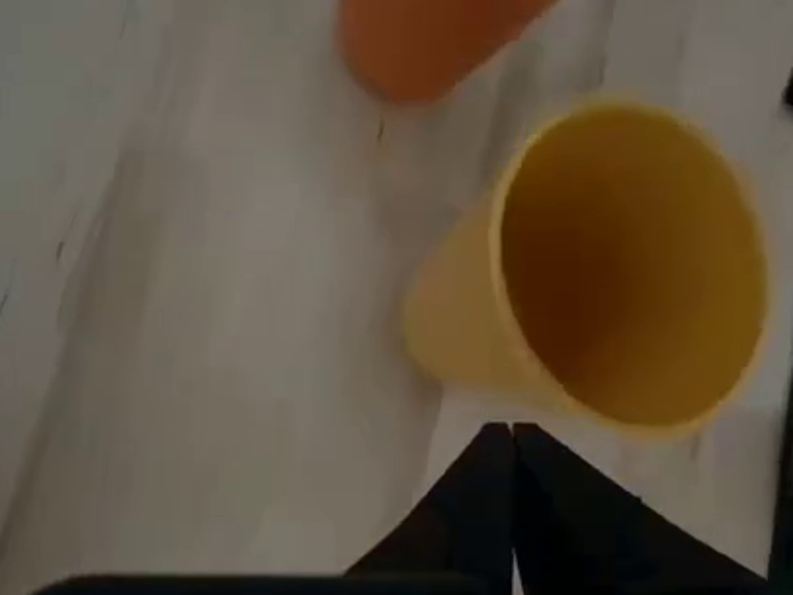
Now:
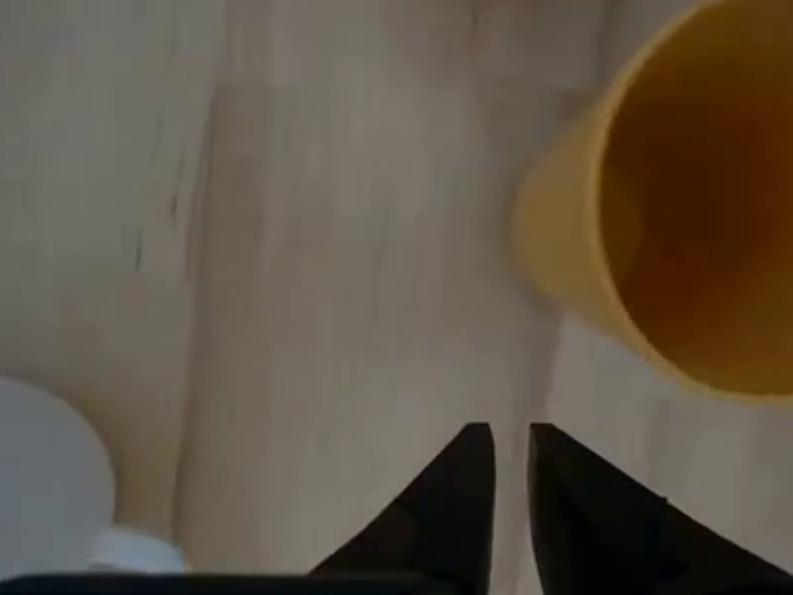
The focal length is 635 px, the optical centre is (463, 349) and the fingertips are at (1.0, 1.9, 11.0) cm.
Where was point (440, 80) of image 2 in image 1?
[344, 180]
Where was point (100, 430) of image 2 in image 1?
out of view
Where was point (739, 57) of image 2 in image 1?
[598, 168]
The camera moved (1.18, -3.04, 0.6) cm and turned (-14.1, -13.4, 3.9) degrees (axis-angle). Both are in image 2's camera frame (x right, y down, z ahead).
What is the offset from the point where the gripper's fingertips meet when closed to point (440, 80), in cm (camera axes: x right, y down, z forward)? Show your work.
Match in image 1: (344, 180)
Lens distortion: small
With the camera's turn undone = (344, 180) rotated by (14.1, 13.4, -3.9) degrees = (472, 6)
Disparity in y = 6 - 80 = -74 px
Pixels from centre = 6 - 349 = -343 px
Depth = (focal length * move down - pixels from centre * move ahead) / disparity = (635 * (-3.04) - (-343) * 0.6) / (-74) = (-1930.4 - (-205.8)) / (-74) = -1724.6 / (-74) = 23.3 cm
Right of the camera = (x - centre x) * depth / focal length = (440 - 463) * 23.3 / 635 = -0.8 cm
Down from the camera = (y - centre y) * depth / focal length = (80 - 349) * 23.3 / 635 = -9.9 cm
From the fingertips = (right, down, depth) - fingertips = (-0.8, -9.9, 23.3) - (1.0, 1.9, 11.0) = (-1.8, -11.8, 12.3) cm
Would closing now pinch that exact spot? no
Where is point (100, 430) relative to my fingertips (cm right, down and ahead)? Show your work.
Match in image 1: out of view, so can't triangulate
Estimated depth: about 23.1 cm
Right of the camera = (x - centre x) * depth / focal length = (100 - 463) * 23.1 / 635 = -13.2 cm
Down from the camera = (y - centre y) * depth / focal length = (430 - 349) * 23.1 / 635 = 2.9 cm
From the fingertips = (right, down, depth) - fingertips = (-13.2, 2.9, 23.1) - (1.0, 1.9, 11.0) = (-14.2, 1.0, 12.1) cm
Would closing now pinch that exact spot? no
